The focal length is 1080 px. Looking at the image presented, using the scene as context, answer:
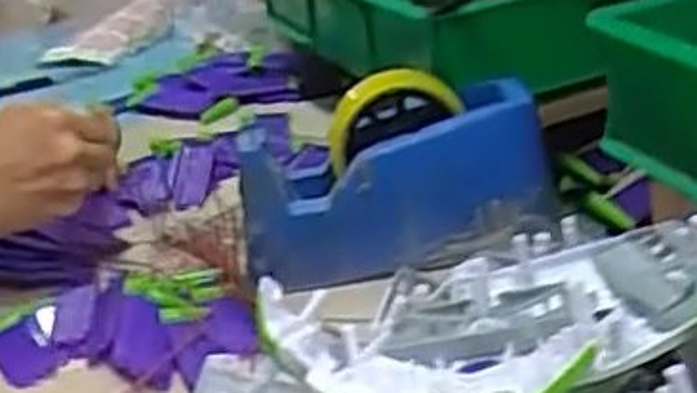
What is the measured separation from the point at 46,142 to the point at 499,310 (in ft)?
1.20

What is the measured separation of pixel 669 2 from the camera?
22.78 inches

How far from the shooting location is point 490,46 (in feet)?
2.45

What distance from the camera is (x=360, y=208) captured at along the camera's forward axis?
2.220 ft

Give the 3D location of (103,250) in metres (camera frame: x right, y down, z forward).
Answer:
(-0.177, 0.039, 0.801)

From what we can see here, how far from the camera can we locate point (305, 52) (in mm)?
1040

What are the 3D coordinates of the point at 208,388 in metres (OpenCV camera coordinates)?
(-0.064, 0.087, 0.503)

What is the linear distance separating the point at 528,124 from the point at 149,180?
33.8cm

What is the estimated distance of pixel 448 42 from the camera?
744 millimetres

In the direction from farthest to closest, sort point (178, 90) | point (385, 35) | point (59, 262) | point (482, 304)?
point (178, 90)
point (385, 35)
point (59, 262)
point (482, 304)

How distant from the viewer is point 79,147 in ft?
2.31

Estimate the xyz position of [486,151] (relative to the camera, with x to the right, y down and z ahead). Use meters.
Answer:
(0.087, -0.028, 0.675)

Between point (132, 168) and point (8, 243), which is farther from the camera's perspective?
point (132, 168)

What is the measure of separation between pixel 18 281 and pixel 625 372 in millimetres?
488

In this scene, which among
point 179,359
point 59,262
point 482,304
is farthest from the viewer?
point 59,262

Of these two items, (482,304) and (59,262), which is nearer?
(482,304)

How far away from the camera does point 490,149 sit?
0.68 meters

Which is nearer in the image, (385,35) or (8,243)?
(8,243)

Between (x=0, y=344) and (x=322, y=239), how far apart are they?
0.21 metres

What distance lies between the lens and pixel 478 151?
674 millimetres

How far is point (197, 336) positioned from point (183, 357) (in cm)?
2.0

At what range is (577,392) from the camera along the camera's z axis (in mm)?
399

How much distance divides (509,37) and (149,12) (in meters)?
0.82
